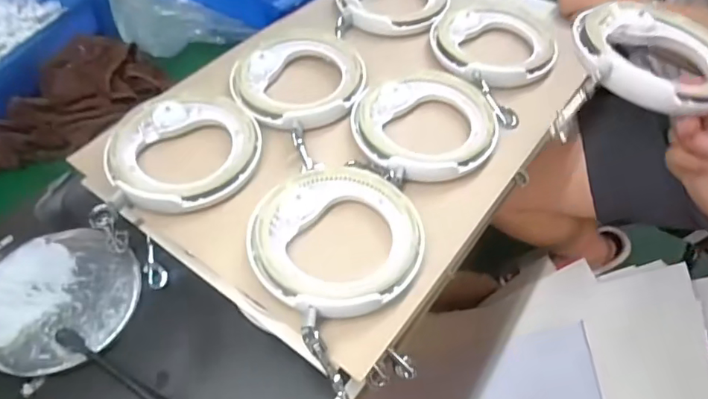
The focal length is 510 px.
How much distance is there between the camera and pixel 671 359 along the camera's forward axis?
2.307 ft

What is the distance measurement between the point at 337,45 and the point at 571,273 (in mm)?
576

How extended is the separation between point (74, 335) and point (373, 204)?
0.260 meters

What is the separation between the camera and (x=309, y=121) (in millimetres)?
483

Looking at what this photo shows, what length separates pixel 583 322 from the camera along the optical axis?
32.06 inches

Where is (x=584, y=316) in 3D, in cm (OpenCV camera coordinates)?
(36.7, 18.6, 81.7)

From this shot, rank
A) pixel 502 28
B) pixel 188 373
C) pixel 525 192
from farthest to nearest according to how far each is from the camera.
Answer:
pixel 525 192
pixel 502 28
pixel 188 373

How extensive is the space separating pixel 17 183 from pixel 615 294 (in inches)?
32.51

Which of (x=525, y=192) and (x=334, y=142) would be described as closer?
(x=334, y=142)

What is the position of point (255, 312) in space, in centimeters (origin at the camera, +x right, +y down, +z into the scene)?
(-7.7, 8.9, 40.1)

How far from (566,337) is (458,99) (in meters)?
0.520

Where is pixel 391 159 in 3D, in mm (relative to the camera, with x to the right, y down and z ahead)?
(33, -34, 444)

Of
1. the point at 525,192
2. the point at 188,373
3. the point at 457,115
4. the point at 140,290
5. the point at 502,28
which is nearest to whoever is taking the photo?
the point at 188,373

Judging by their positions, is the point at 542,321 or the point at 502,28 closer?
the point at 502,28

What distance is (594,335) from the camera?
2.615 feet

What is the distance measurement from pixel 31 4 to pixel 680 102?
0.756 meters

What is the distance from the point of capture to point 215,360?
0.410 meters

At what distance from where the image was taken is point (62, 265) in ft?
1.481

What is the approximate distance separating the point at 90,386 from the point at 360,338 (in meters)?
0.212

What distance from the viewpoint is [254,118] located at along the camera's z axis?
1.568ft

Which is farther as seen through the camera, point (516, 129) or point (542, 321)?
point (542, 321)

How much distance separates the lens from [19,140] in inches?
20.55

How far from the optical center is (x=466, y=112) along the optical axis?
0.485 metres
